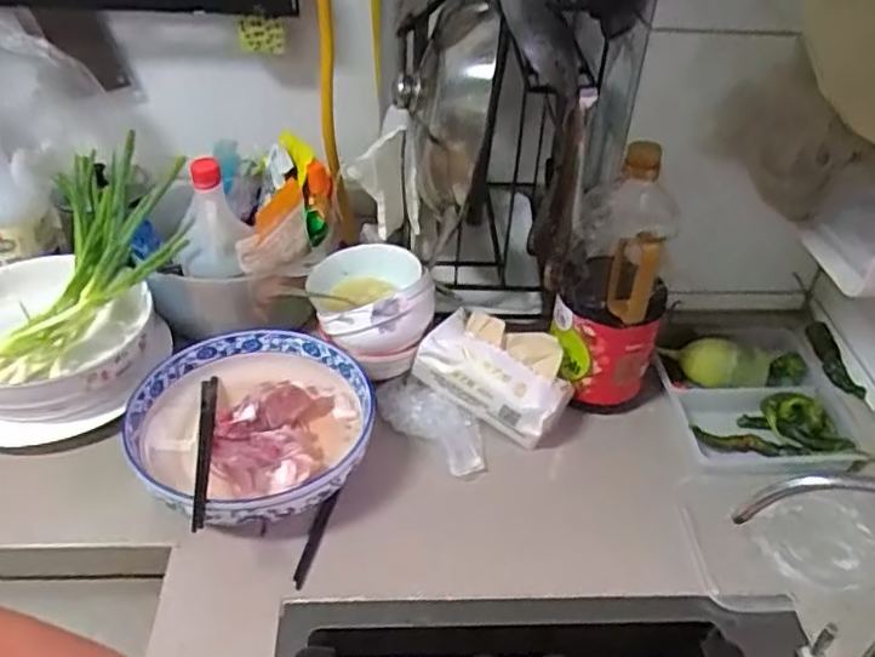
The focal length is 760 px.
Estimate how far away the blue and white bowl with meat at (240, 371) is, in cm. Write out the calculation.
Opposite edges: (123, 427), (373, 427)
True span ≈ 24.2 cm
Apparent span = 373 - 123 = 250 px
Distance = focal length * true span / apparent span = 760 * 24.2 / 250 = 73.6 cm
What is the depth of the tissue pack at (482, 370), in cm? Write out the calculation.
Opposite edges: (426, 334), (553, 424)
True span ≈ 16.6 cm
Apparent span = sqrt((553 - 426)^2 + (424 - 334)^2) = 156 px
Distance = focal length * true span / apparent span = 760 * 16.6 / 156 = 80.9 cm
